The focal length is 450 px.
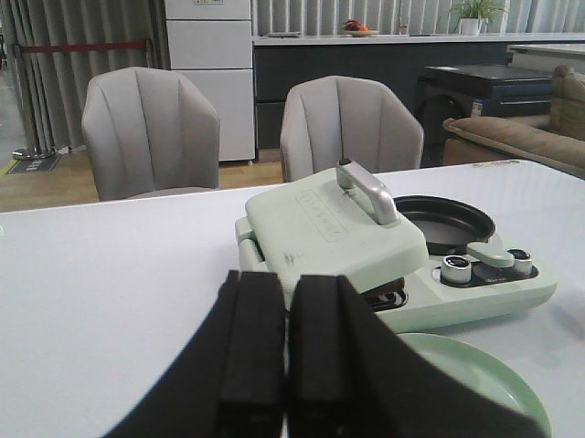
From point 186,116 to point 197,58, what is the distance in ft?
5.34

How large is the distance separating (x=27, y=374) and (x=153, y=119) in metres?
1.37

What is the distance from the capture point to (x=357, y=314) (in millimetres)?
93

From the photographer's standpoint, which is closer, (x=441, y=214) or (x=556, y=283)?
(x=556, y=283)

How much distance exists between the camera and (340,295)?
0.347 ft

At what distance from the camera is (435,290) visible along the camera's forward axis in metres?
0.51

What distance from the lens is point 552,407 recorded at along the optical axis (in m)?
0.43

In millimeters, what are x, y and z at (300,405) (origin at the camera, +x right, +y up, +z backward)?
(1, -36, -77)

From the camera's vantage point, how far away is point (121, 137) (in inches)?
65.04

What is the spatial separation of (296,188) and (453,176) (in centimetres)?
55.7

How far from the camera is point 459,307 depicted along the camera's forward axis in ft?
1.64

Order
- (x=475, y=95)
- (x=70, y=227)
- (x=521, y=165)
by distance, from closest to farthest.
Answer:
1. (x=70, y=227)
2. (x=521, y=165)
3. (x=475, y=95)

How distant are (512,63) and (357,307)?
9.602 ft

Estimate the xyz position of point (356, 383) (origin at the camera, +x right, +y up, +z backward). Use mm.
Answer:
(11, -32, -78)

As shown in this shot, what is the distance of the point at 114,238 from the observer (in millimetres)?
756

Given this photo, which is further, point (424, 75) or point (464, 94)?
point (424, 75)

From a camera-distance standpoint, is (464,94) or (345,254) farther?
(464,94)

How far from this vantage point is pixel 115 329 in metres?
0.54

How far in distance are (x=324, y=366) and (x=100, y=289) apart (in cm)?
60.4

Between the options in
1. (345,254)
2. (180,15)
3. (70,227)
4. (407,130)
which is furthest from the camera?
(180,15)

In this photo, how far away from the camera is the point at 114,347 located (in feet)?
1.68

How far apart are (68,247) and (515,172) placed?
38.11 inches

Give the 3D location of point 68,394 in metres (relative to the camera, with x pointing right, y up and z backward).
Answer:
(-0.223, -0.194, -0.448)
